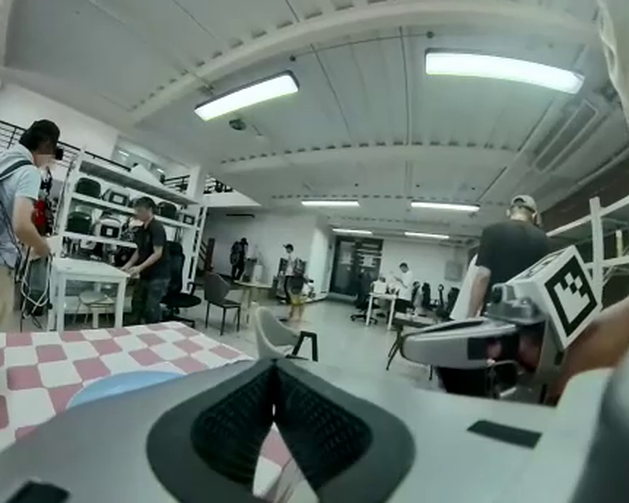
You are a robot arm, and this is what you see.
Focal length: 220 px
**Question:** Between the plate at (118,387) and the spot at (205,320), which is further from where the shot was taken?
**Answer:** Between the spot at (205,320) and the plate at (118,387), the more distant from the lens is the spot at (205,320).

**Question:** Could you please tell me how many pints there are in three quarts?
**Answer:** Six pints

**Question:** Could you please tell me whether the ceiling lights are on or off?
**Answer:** They are on

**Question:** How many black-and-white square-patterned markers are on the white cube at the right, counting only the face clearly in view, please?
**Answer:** One

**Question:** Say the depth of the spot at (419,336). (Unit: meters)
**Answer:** The range from the camera to the spot at (419,336) is 0.20 m.

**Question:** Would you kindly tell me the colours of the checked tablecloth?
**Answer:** The checked tablecloth is pink and white.

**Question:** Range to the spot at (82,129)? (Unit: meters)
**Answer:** The spot at (82,129) is at a depth of 3.71 m.

